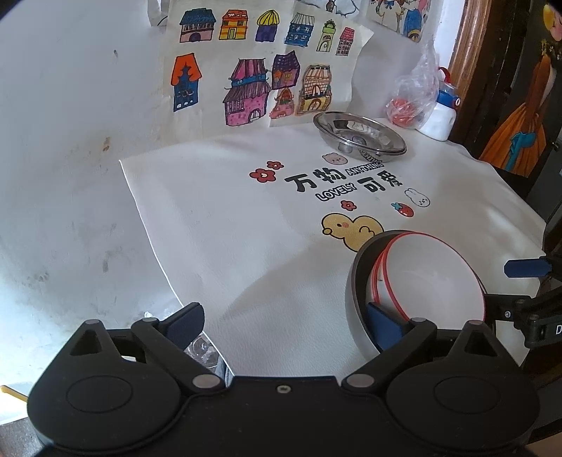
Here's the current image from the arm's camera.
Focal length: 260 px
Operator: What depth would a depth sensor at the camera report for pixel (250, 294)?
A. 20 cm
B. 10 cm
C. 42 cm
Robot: A. 20 cm
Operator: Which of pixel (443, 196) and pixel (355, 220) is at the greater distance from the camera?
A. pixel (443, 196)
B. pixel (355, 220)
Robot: A. pixel (443, 196)
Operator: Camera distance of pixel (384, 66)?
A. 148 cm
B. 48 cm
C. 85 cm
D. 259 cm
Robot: B. 48 cm
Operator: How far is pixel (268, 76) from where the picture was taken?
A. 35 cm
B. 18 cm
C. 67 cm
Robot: A. 35 cm
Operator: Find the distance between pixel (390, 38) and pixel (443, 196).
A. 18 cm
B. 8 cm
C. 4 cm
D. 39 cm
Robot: D. 39 cm
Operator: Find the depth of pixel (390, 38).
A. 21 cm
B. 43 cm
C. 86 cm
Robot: B. 43 cm
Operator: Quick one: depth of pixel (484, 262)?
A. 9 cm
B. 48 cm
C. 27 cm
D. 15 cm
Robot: C. 27 cm
